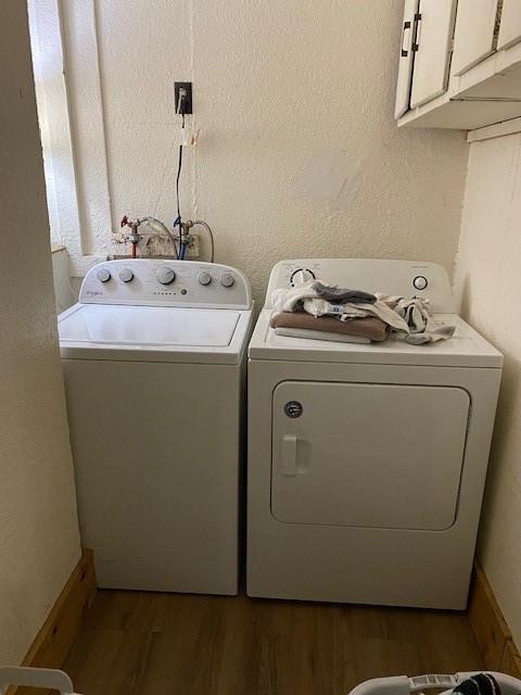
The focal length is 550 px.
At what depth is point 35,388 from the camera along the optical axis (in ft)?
4.42

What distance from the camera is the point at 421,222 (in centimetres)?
211

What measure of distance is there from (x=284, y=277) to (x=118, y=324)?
0.62 m

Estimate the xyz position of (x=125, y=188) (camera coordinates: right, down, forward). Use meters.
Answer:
(-0.53, -0.62, 2.16)

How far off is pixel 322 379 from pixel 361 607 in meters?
0.78

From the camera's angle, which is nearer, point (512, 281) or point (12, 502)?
point (12, 502)

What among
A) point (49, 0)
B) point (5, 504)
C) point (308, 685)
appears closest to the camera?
point (5, 504)

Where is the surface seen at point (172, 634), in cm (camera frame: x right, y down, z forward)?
(-26, 84, 162)

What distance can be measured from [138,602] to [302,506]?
24.3 inches

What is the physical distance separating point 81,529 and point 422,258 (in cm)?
156

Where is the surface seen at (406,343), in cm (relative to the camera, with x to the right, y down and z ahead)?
(41, -1, 156)

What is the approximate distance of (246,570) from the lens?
1734 millimetres

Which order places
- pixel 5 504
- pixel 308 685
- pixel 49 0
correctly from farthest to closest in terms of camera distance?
pixel 49 0 > pixel 308 685 > pixel 5 504

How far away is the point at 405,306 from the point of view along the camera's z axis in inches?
65.2

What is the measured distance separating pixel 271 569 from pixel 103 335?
2.90ft

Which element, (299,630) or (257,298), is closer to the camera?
(299,630)

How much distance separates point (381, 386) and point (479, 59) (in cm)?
80

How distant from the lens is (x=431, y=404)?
1.51 metres

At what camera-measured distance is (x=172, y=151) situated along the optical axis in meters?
2.10

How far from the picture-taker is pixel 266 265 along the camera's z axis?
220cm

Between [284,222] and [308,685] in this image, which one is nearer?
[308,685]

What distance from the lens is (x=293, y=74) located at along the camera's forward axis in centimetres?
200

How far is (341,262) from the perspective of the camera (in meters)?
2.02
